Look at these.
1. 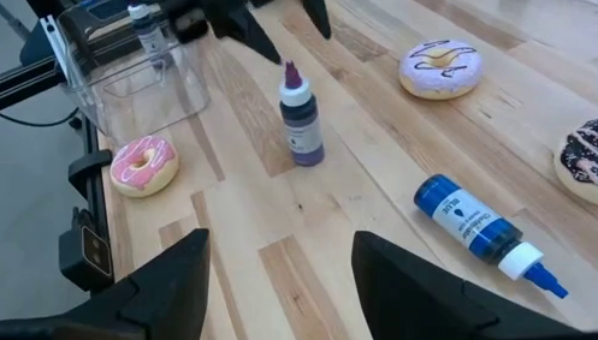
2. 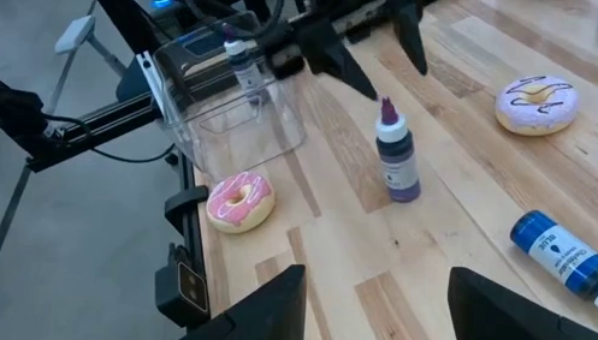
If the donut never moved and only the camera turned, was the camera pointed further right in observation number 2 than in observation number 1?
no

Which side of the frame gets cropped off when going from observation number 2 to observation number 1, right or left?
left

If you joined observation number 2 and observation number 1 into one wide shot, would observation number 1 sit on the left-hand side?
no

